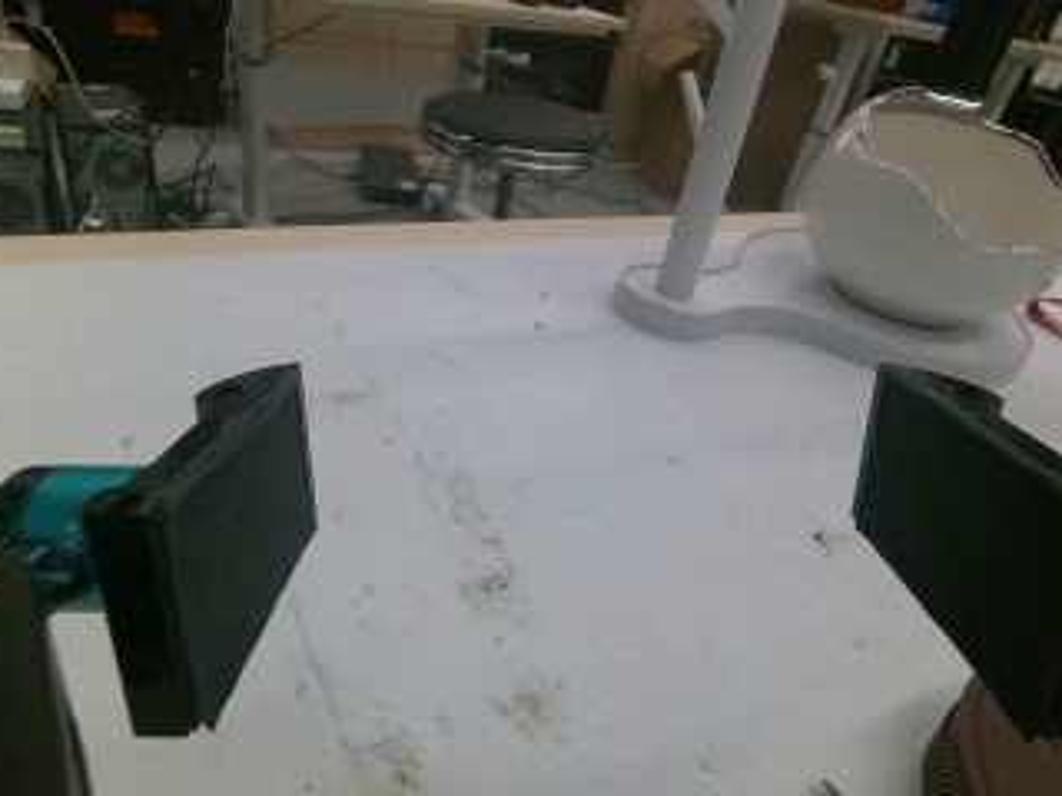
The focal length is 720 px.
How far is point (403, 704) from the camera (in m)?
0.173
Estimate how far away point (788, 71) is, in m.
2.392
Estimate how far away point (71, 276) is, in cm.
30.9
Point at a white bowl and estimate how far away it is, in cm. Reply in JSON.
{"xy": [947, 223], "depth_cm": 33.1}
